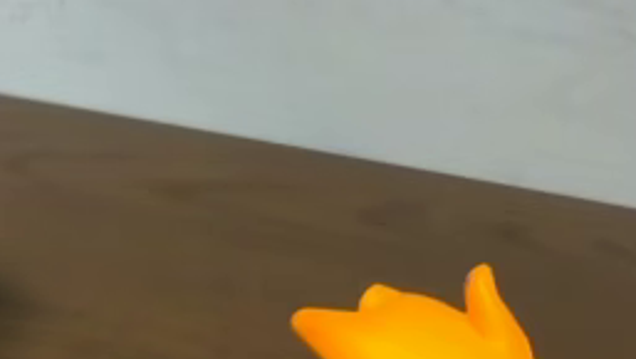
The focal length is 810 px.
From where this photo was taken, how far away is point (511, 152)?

about 61.2cm

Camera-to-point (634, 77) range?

about 57.8cm

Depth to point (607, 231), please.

about 56.8cm

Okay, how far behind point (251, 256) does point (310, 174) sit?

about 11.1cm

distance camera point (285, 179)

about 57.6cm

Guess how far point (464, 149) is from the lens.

about 61.6cm

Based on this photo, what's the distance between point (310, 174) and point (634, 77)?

about 24.5cm

